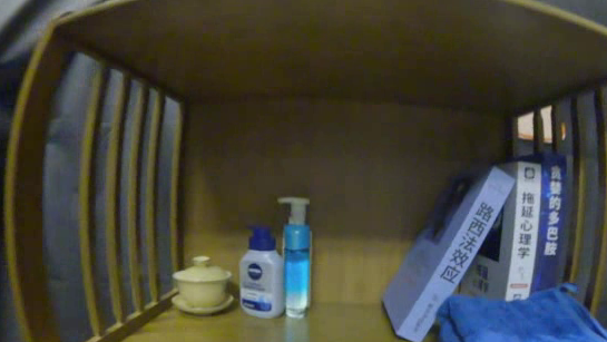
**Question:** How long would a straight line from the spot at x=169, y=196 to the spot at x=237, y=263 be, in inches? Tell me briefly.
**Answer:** approx 6.5 inches

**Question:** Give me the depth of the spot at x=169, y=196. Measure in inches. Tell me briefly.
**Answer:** Somewhere near 21.7 inches.

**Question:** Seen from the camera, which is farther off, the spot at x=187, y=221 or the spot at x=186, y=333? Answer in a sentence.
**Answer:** I think the spot at x=187, y=221.

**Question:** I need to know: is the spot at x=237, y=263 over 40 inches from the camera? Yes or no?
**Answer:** no

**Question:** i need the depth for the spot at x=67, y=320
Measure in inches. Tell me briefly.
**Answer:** 22.3 inches from the camera.

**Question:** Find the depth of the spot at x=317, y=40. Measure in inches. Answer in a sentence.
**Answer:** The depth is 14.5 inches.

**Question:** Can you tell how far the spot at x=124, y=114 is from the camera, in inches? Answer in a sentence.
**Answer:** It's about 15.6 inches away.

